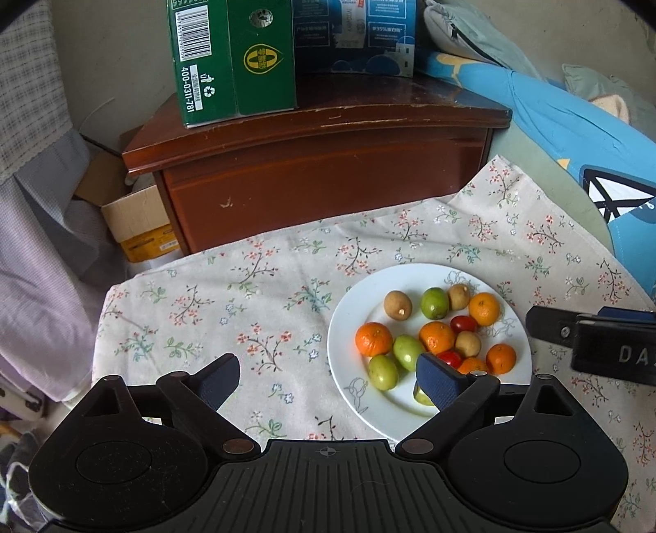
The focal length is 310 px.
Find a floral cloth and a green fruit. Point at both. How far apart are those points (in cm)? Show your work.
Floral cloth: at (260, 298), depth ≈ 32.4 cm
Green fruit: at (406, 348), depth ≈ 25.0 cm
Gap in the image plane ≈ 14.4 cm
Depth gap = 32.4 - 25.0 = 7.4 cm
Straight-line distance = sqrt(gap in the image plane^2 + depth gap^2) = sqrt(14.4^2 + 7.4^2) = 16.2 cm
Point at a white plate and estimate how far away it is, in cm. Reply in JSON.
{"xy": [392, 413], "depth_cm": 22.8}
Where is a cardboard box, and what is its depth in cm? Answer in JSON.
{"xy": [233, 48], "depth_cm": 20.4}
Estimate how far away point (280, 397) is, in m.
0.252
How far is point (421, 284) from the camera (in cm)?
32.2
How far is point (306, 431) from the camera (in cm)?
23.1
